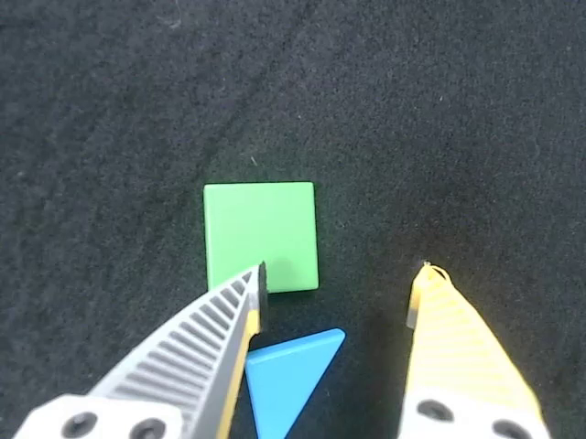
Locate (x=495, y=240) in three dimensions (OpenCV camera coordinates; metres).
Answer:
(0.080, 0.010, 0.158)

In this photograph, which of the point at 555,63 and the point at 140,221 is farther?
the point at 555,63

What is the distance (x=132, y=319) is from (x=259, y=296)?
44mm

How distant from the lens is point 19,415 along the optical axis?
0.396ft

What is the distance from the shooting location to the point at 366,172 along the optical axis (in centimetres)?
14.8

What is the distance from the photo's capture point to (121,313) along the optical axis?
12.8cm

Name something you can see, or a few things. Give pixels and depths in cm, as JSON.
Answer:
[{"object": "green square", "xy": [260, 229], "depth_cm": 12.8}]

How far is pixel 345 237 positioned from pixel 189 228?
0.175 feet

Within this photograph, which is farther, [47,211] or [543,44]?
[543,44]

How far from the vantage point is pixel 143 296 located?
12.9 centimetres

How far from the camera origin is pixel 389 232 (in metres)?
0.149

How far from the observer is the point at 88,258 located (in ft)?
0.415

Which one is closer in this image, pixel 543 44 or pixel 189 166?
pixel 189 166

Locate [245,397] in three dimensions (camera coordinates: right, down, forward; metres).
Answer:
(-0.012, 0.059, 0.135)

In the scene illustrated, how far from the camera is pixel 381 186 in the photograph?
5.85 inches

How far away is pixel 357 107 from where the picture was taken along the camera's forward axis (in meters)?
0.148

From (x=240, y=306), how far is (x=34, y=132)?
3.23 inches

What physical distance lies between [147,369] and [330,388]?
0.076 m
